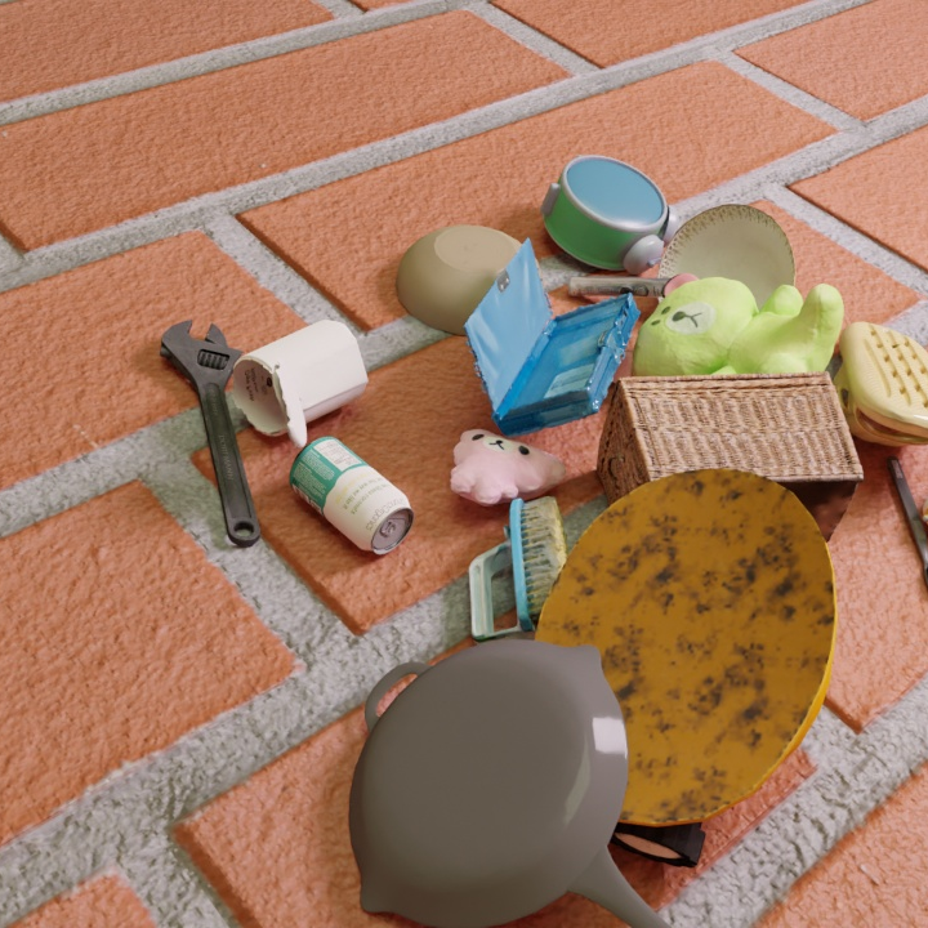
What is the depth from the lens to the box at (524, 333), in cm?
103.7
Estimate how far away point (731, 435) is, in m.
0.92
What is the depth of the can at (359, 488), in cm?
94.5
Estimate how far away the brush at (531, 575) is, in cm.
91.3
